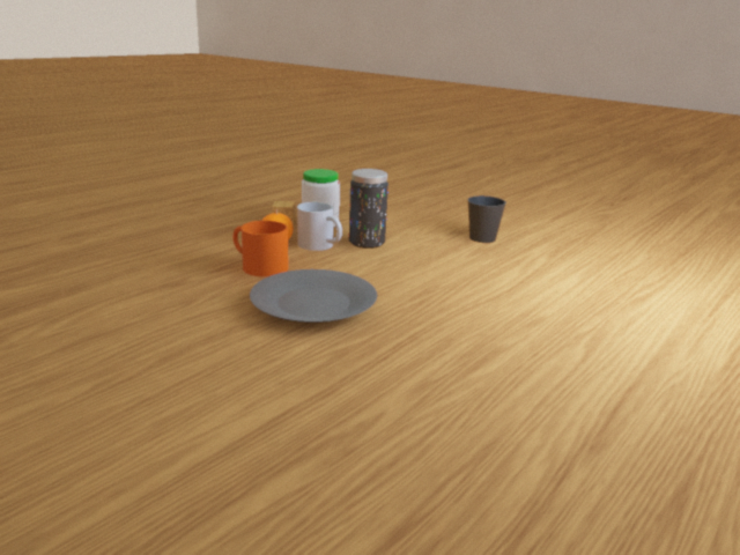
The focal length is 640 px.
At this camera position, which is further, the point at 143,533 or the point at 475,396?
the point at 475,396

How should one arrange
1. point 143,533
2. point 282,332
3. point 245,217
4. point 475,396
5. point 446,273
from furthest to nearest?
point 245,217 > point 446,273 > point 282,332 > point 475,396 > point 143,533

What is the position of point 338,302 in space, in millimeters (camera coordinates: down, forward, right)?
(41, 1058, -52)

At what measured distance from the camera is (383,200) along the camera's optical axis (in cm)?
127.9

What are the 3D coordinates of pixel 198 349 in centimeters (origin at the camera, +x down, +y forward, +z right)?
(10.1, 90.5, -24.1)

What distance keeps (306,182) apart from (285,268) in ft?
0.92

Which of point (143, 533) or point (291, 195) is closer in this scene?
point (143, 533)

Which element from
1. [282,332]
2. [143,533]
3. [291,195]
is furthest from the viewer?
[291,195]

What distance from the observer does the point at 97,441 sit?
710 millimetres

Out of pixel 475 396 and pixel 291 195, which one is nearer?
pixel 475 396

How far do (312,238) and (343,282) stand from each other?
0.20m

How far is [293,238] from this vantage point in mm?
1349

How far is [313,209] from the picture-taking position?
1.33m

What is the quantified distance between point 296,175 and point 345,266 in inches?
28.08

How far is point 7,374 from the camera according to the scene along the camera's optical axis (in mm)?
829

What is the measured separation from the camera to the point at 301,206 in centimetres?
130.3

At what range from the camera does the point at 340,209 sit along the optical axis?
155.4 cm

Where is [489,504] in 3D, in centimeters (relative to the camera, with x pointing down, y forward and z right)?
(22.6, 64.2, 11.9)

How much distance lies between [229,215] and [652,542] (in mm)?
1124

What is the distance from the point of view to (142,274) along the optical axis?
1.14 m

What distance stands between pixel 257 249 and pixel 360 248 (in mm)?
252

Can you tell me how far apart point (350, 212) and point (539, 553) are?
32.69 inches

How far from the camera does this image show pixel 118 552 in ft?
1.87
